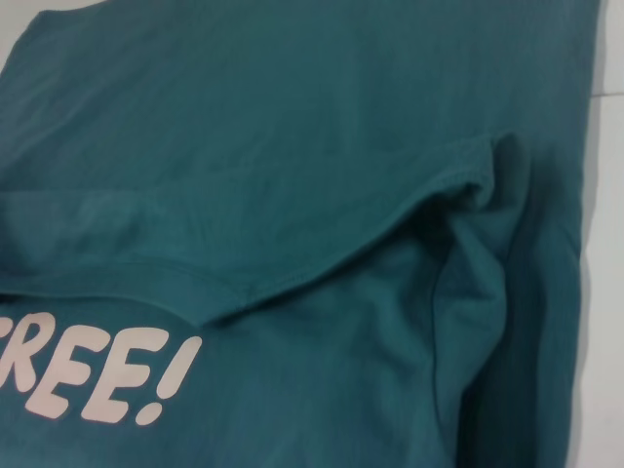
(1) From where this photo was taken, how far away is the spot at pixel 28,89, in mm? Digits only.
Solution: 558
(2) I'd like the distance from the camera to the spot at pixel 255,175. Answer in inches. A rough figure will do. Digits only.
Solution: 15
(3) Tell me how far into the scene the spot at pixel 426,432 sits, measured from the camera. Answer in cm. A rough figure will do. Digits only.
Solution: 24
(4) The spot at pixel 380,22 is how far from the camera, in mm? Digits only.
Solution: 425
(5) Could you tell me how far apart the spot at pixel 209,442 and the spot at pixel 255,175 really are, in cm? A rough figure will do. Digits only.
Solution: 17
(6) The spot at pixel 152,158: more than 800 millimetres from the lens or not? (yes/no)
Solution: No.
